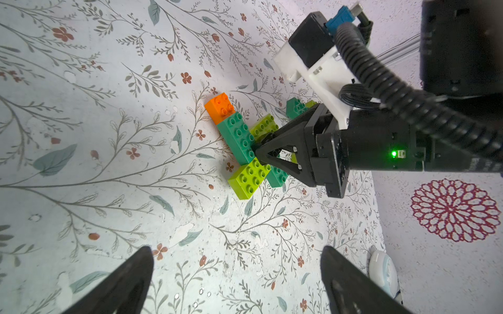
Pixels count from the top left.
(1) A scan reads the image's pixels row by row starting from the bottom. Which does it reach first, the lime green lego brick seen at (245, 181) or the orange oblong studded plastic brick seen at (219, 107)?
Solution: the lime green lego brick
(2) Reading the photo as a north-up map, which of the lime green lego brick seen at (245, 181) or the orange oblong studded plastic brick seen at (219, 107) would you reach first when walking in from its northern edge?
Solution: the orange oblong studded plastic brick
